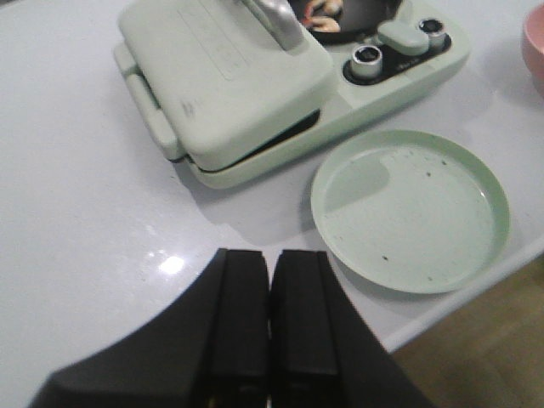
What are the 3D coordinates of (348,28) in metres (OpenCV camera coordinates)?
(0.088, -0.180, 0.482)

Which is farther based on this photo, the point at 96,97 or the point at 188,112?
the point at 96,97

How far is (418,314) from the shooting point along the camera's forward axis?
0.363 m

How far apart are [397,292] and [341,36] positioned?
29.1cm

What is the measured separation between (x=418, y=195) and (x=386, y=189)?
3.2 cm

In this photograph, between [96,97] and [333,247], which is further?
[96,97]

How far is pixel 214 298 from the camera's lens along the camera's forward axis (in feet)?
0.289

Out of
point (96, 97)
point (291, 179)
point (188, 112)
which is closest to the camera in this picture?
point (188, 112)

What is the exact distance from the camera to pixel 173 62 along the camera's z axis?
0.435 m

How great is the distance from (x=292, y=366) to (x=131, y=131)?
505 millimetres

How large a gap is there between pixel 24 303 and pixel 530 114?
56.8 centimetres

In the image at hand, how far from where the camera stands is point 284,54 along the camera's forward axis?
397 mm

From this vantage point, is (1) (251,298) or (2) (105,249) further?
(2) (105,249)

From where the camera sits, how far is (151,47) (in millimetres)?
457

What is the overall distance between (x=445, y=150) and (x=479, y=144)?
0.041m

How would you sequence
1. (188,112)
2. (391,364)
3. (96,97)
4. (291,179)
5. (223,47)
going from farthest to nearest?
(96,97)
(291,179)
(223,47)
(188,112)
(391,364)

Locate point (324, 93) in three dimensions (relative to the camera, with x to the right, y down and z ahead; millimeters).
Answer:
(48, -85, 390)

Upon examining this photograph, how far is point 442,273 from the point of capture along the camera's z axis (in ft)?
1.239

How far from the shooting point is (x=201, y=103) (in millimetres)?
398

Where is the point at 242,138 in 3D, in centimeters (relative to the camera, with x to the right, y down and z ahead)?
(-2.7, -4.3, 38.1)

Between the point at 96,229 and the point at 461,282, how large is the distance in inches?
14.31

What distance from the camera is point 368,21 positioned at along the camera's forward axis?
1.588 ft

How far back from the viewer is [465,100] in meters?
0.494
